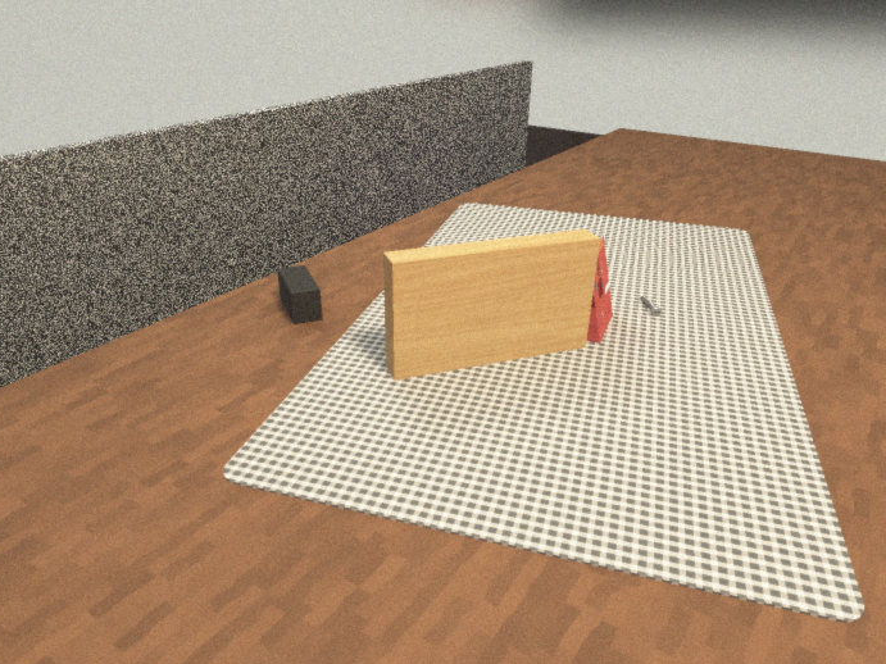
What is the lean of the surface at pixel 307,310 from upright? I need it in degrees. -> Approx. 0°.
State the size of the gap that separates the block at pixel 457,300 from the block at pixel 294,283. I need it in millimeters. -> Approx. 111 mm.
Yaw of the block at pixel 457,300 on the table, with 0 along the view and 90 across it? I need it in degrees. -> Approx. 69°.
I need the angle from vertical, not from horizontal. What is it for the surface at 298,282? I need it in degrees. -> Approx. 90°.
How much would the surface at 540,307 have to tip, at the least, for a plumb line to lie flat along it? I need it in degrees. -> Approx. 0°.
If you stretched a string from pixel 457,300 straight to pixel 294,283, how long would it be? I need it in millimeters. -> Approx. 187 mm.
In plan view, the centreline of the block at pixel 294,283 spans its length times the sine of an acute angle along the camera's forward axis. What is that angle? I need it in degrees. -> Approx. 67°.
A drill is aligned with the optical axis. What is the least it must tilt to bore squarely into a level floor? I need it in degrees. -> Approx. 63°.
